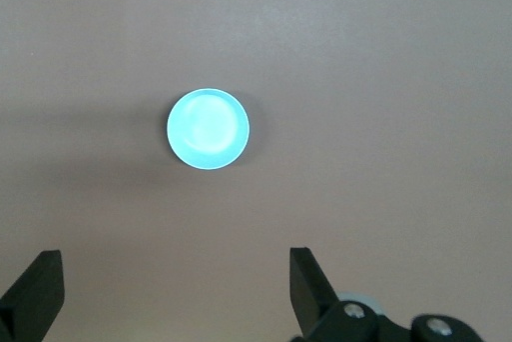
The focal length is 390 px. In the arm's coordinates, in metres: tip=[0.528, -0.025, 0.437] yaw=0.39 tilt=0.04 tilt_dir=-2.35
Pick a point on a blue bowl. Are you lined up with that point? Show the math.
Blue bowl: pixel (208, 130)
Spot straight below the gripper: (201, 116)
Error right in the picture: about 0.010 m
Error up in the picture: about -0.023 m
Picture right, in the arm's axes = (cos(yaw), sin(yaw)) = (cos(0.39), sin(0.39)) = (0.925, 0.380)
Picture up, in the arm's axes = (-sin(yaw), cos(yaw)) = (-0.380, 0.925)
Move = error right * picture right + error up * picture up = 0.010 * (0.925, 0.380) + (-0.023) * (-0.380, 0.925) = (0.018, -0.017) m
New position = tip + move = (0.528, -0.025) + (0.018, -0.017) = (0.546, -0.042) m
Length of the move = sqrt(0.018^2 + (-0.017)^2) = 0.025 m
Lined up (within 0.02 m)? 0.025 >= 0.02, so no
